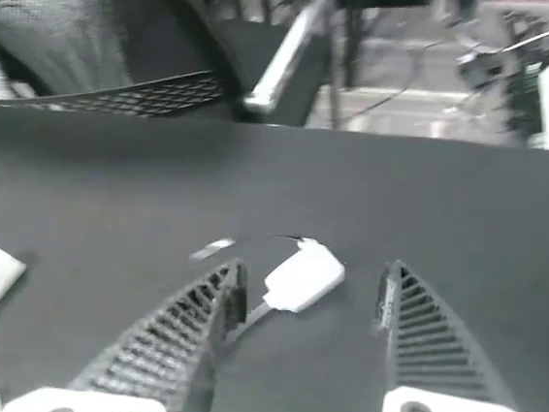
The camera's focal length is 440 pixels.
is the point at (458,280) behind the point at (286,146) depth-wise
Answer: nope
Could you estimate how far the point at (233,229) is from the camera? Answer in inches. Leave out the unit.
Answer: 15.0
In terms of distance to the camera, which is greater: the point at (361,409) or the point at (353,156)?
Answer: point at (353,156)
